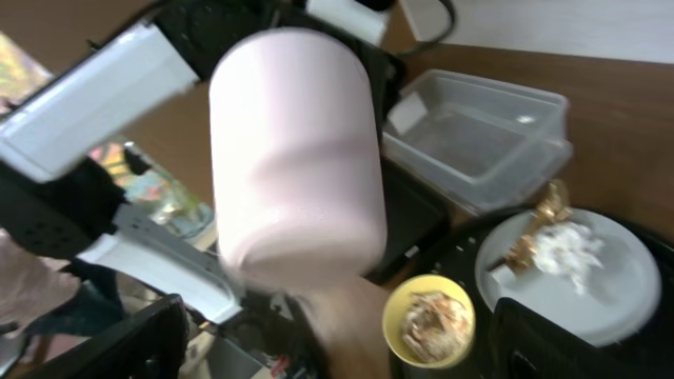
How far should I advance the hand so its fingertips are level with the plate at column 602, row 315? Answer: 217 mm
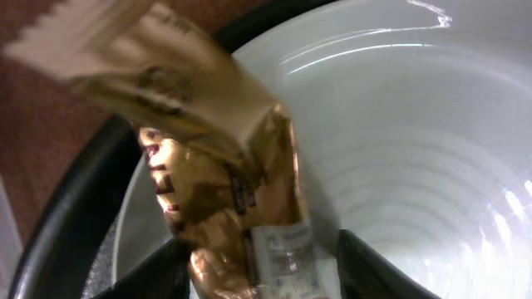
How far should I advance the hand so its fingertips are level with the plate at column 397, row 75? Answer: 22 mm
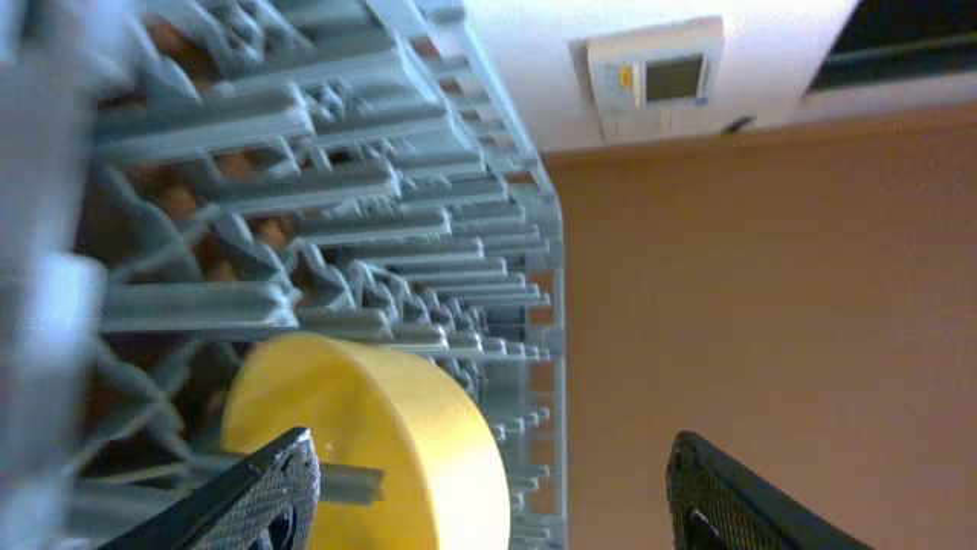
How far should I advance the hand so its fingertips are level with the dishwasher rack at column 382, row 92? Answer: 238 mm
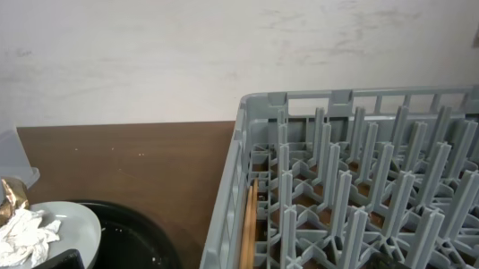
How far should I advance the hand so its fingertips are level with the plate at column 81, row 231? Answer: 205 mm
